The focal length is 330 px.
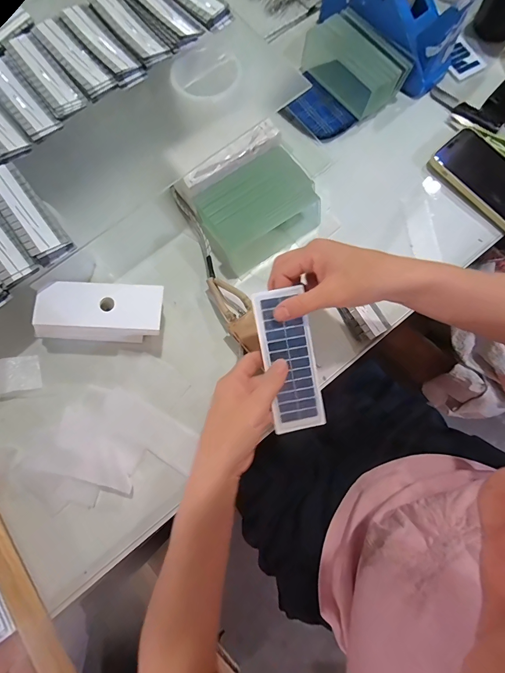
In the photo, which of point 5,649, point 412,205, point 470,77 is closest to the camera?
point 5,649

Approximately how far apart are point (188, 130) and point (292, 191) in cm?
15.2

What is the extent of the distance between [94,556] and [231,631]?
0.894 m

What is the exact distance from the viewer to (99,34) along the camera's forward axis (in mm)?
420

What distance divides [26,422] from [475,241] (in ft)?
2.094

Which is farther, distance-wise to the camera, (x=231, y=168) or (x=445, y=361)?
(x=445, y=361)

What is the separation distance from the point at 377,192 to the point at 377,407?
321 mm

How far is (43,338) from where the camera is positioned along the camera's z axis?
1.413 ft

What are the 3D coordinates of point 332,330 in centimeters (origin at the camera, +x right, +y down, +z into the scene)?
(10.5, -0.7, 43.3)

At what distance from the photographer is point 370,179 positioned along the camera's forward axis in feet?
1.597

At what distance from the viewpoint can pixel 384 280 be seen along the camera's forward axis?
0.997ft

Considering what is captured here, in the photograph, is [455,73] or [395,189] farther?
[455,73]

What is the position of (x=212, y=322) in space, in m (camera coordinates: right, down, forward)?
(-0.054, -0.018, 0.438)

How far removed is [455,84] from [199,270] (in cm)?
49.4

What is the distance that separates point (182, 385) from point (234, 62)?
41.9 cm

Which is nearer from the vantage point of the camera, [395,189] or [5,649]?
[5,649]

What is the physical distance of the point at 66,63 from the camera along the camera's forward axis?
0.412m

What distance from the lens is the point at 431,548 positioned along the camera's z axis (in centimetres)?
26.7

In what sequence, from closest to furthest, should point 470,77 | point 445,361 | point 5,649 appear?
point 5,649 < point 470,77 < point 445,361

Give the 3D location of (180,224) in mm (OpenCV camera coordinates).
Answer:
(-102, -158, 468)

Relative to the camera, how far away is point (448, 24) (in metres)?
0.450

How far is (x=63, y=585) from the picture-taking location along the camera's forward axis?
0.370 m

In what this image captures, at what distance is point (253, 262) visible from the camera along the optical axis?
1.489 feet
